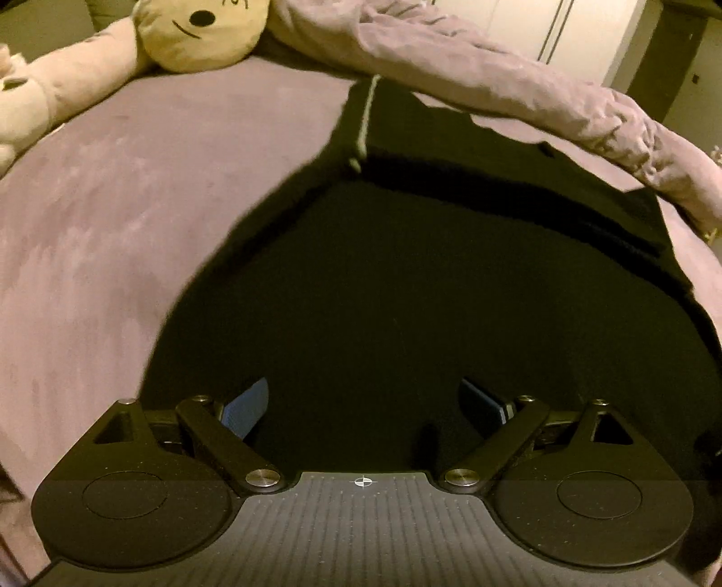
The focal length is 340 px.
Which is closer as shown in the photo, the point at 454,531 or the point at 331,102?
the point at 454,531

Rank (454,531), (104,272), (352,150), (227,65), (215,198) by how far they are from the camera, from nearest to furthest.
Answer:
1. (454,531)
2. (104,272)
3. (215,198)
4. (352,150)
5. (227,65)

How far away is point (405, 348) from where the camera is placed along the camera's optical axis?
183 mm

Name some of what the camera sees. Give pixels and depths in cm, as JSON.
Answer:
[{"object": "rolled purple duvet", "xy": [496, 86], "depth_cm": 50.1}, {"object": "pale drawstring", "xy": [364, 121], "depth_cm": 31.0}, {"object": "black garment", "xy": [406, 280], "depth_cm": 21.2}, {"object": "cream plush toy", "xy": [198, 32], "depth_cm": 40.2}]

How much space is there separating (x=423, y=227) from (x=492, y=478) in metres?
0.210

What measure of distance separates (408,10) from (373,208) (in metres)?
0.870

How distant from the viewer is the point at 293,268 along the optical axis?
0.201 meters

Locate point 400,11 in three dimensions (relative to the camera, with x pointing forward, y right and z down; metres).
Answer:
(0.686, 0.105, -0.797)

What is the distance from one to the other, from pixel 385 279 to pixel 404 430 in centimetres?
9.4

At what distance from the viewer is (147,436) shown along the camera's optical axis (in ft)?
0.222

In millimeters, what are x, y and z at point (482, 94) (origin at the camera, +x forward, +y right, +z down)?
(510, 218, -374)

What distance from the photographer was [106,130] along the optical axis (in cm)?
29.4

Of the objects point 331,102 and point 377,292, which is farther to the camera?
point 331,102

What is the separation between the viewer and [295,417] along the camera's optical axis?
15.2 centimetres

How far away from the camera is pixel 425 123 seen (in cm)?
37.7

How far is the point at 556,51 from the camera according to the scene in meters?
1.434

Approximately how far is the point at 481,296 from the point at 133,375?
0.220 meters

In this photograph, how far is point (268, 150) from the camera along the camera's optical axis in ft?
1.000
